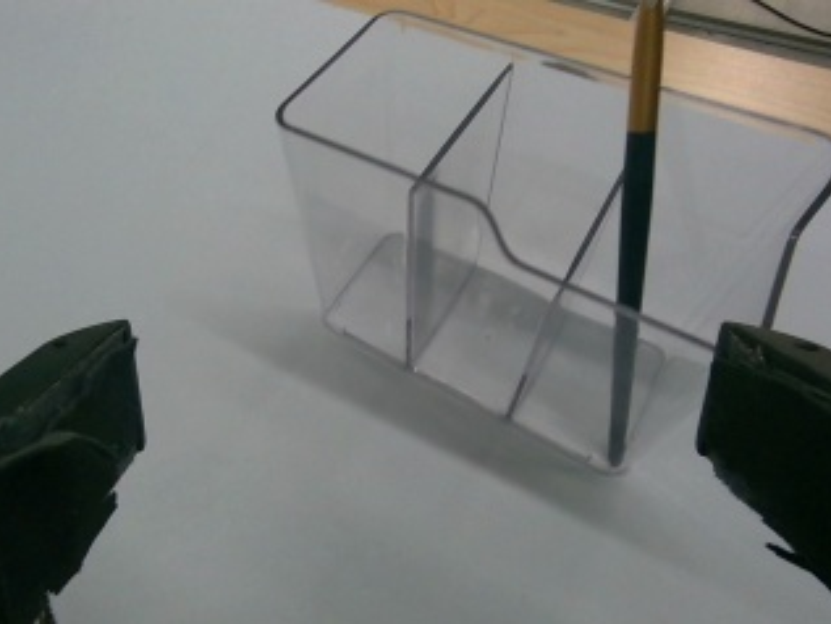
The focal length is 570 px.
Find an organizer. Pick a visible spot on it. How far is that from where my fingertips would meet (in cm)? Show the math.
Where the fingertips would meet: at (408, 347), depth ≈ 11.2 cm
Organizer: at (446, 229), depth ≈ 14.0 cm
Forward = object depth − fingertip depth = 14.0 − 11.2 = 2.8 cm
Right of the fingertips ≈ 1.2 cm
Down from the fingertips ≈ -2.7 cm
Total distance = √(forward² + right² + down²) = √(2.8² + 1.2² + (-2.7)²) = 4.1 cm
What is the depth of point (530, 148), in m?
0.18
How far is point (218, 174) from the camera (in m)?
0.29
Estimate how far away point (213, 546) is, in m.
0.19
